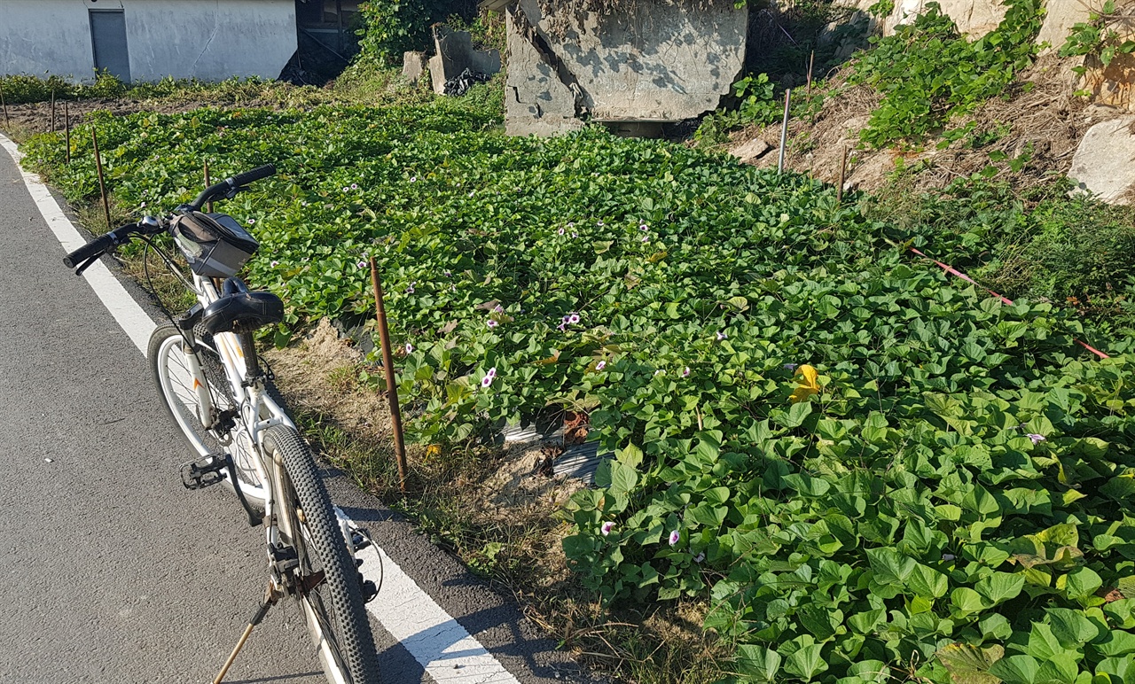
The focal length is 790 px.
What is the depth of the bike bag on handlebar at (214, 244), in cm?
293.6
